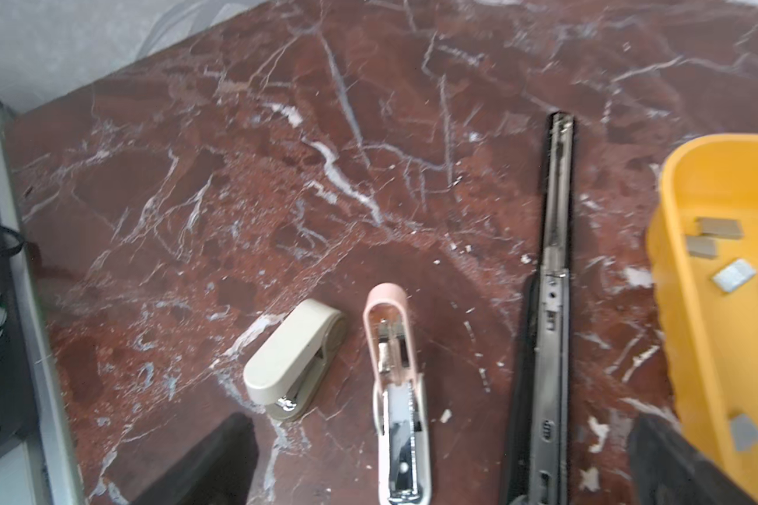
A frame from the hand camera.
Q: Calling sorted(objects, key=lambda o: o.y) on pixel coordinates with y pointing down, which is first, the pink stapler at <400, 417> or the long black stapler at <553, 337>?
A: the long black stapler
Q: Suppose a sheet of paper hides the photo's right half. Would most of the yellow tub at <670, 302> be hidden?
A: yes
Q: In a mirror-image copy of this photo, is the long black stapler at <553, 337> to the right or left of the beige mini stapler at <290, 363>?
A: left
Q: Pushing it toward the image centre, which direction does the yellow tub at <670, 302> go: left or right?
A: left
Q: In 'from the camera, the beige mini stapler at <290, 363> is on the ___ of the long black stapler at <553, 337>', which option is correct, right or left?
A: left
